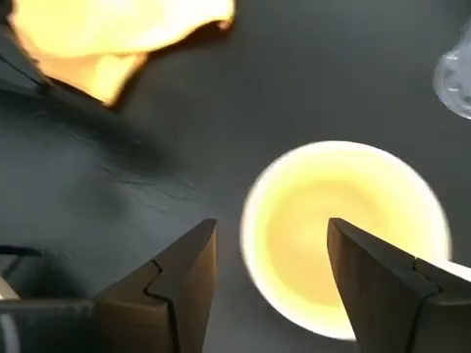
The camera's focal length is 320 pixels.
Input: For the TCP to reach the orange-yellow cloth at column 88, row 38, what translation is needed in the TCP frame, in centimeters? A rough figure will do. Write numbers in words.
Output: thirteen centimetres to the left; eight centimetres up; eighteen centimetres forward
